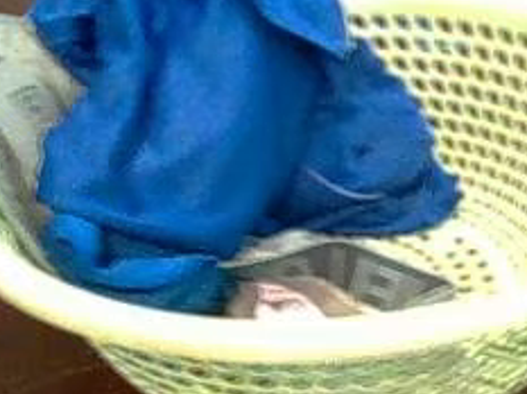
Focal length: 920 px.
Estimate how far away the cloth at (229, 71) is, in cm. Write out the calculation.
Physical span ≈ 14.0 cm
Edges: (45, 146), (345, 25)
Span in pixels = √((345 - 45)² + (146 - 25)²) = 323 px
Depth = focal length · physical span / span in pixels = 920 · 14.0 / 323 = 39.9 cm
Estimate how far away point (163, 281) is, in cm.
37.1
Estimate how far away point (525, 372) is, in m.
0.330
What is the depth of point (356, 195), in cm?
44.4
